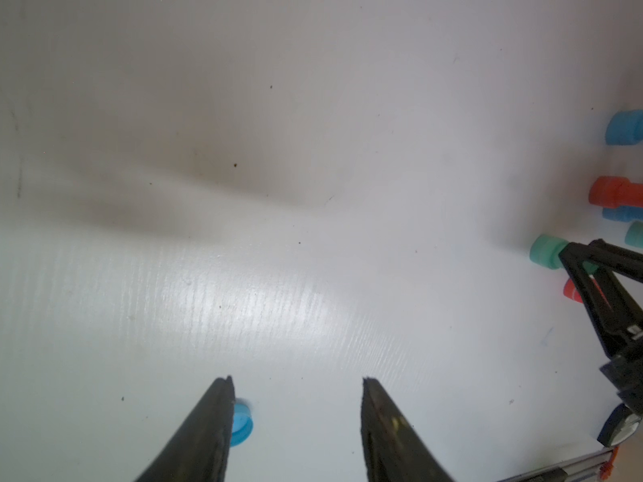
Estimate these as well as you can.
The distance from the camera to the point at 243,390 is 0.173 m.
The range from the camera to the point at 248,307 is 0.157 m.
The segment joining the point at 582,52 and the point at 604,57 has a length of 0.029 m.
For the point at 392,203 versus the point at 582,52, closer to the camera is the point at 392,203.
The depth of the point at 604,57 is 0.228 m.
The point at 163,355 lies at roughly 0.143 m from the camera.
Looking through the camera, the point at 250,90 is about 0.124 m away.
